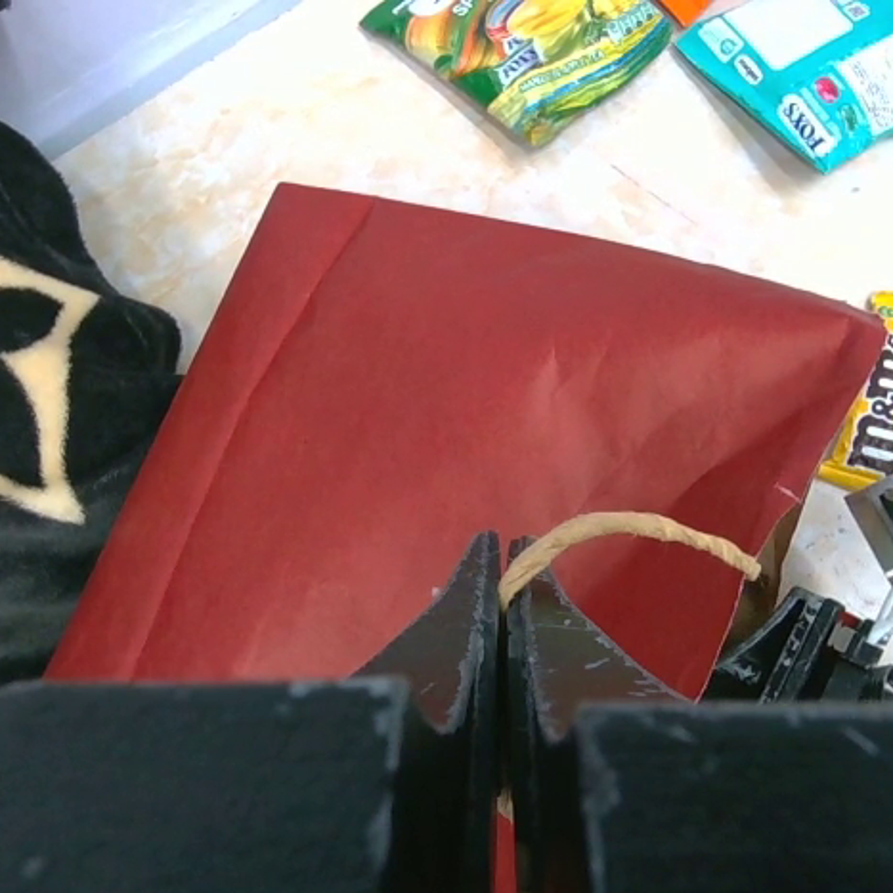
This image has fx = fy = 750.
Q1. If this photo were printed on thin paper and viewed through the back against a light, would the green packet at column 538, row 62 appear to the right or left of the teal packet at column 840, row 75?
A1. right

Q2. In the camera's view, which way would the teal packet at column 840, row 75 need to slide to line up with the green packet at column 538, row 62: right or left?
A2. left

